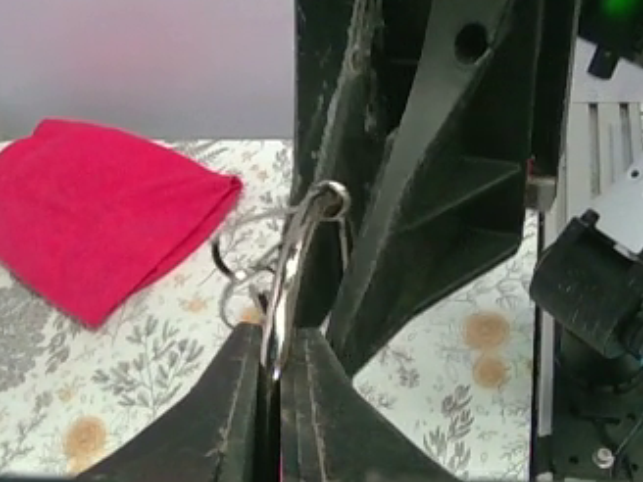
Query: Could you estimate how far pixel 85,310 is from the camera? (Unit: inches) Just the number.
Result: 28.7
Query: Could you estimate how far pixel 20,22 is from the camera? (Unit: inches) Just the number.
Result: 34.0
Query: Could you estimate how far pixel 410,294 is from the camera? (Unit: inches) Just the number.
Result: 7.1
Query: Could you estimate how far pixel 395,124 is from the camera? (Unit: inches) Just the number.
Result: 8.5
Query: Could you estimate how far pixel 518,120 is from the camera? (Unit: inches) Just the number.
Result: 7.5
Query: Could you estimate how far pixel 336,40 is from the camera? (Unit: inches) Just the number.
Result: 7.4
